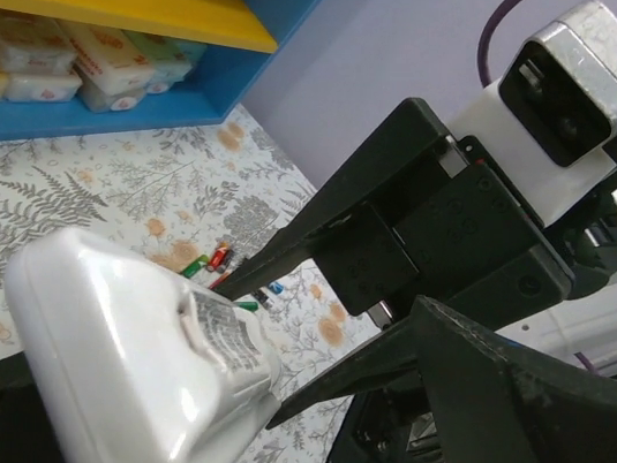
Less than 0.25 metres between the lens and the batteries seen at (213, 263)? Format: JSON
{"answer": false}
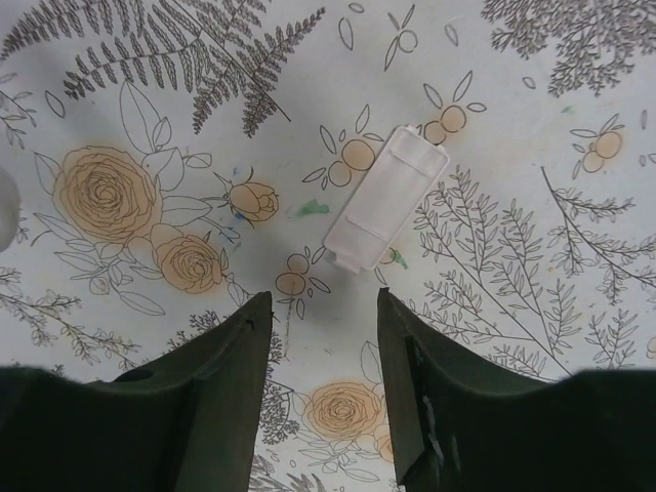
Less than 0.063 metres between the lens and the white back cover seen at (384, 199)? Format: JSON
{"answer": false}
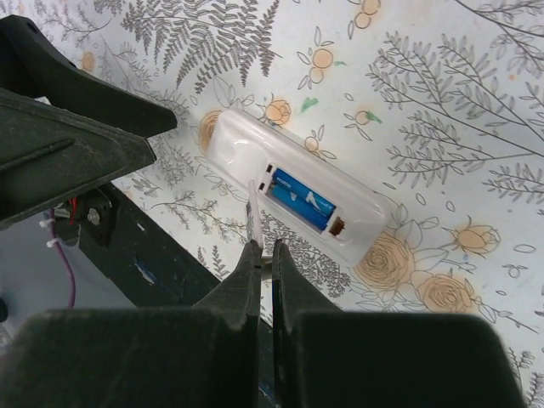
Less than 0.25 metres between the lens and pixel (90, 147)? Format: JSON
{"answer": true}
